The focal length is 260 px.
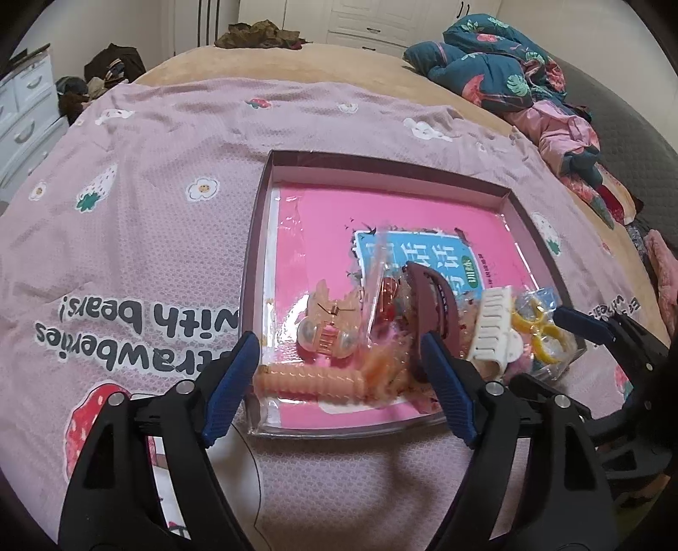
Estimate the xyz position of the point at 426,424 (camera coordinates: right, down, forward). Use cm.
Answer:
(4.8, 8.4, 11.9)

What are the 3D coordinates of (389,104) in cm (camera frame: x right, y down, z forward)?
(9.6, -31.6, 42.1)

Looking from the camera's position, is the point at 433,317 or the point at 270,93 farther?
the point at 270,93

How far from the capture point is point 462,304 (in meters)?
0.17

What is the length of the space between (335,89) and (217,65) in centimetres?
48.7

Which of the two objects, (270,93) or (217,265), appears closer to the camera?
(217,265)

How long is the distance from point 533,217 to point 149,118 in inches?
24.40

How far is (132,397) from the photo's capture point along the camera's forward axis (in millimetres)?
116

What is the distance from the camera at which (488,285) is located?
0.23 m

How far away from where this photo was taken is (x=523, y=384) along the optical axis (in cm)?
10.4

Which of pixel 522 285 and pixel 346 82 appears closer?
pixel 522 285

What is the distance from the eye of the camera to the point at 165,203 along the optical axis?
20.1cm

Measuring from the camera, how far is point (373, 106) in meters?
0.40

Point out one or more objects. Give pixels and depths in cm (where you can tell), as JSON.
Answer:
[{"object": "peach spiral hair tie", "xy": [309, 379]}, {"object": "shallow dark-walled box", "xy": [382, 163], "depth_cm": 24.8}, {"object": "maroon clip", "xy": [432, 305], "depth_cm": 16.2}]

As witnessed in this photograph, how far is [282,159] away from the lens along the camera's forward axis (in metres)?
0.23

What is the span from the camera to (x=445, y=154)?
1.149 feet

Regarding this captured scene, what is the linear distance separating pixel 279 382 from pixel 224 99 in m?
0.42
